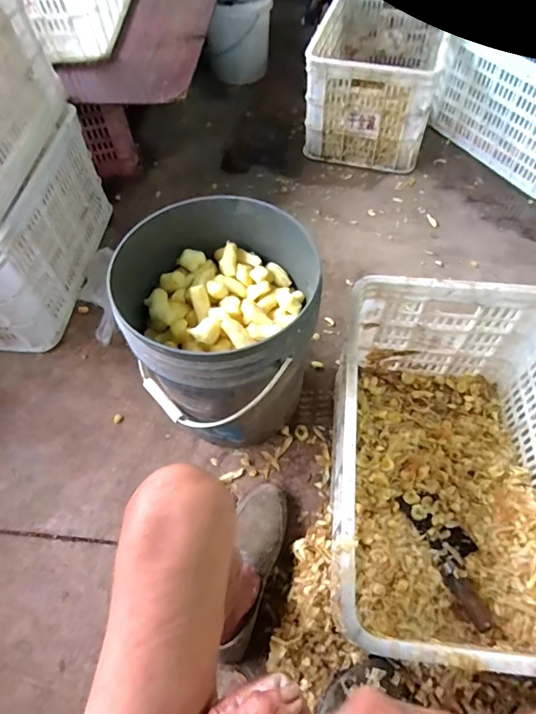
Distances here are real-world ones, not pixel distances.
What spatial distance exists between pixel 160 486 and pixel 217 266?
504 mm

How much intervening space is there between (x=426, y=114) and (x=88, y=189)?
0.935m

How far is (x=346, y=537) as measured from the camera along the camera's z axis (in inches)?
19.72

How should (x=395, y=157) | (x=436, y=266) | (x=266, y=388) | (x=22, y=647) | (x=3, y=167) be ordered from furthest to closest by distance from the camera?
1. (x=395, y=157)
2. (x=436, y=266)
3. (x=3, y=167)
4. (x=22, y=647)
5. (x=266, y=388)

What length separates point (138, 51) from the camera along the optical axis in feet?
3.840

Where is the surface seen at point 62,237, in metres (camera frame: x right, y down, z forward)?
(-0.479, -0.278, 1.009)

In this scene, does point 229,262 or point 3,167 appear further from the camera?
point 3,167

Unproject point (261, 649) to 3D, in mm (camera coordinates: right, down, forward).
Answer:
(-9, 462, 682)

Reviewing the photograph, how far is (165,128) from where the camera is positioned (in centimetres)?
146.3

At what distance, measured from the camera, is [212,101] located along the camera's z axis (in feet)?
5.070

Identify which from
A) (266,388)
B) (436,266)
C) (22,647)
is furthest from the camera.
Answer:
(436,266)

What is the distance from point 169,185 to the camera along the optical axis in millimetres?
1301

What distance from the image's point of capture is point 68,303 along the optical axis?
1032 millimetres

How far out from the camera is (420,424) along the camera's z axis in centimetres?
82.2

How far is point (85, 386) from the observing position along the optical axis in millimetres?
949

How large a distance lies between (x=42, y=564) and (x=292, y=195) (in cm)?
106.4

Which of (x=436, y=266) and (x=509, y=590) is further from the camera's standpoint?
(x=436, y=266)

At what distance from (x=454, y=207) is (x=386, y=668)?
114.0 centimetres

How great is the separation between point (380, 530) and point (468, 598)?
5.98 inches

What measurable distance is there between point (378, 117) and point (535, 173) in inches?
18.60

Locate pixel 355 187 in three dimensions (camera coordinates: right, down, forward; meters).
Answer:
(0.266, -0.513, 1.309)

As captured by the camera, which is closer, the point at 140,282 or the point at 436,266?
the point at 140,282

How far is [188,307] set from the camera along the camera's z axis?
73.4 cm
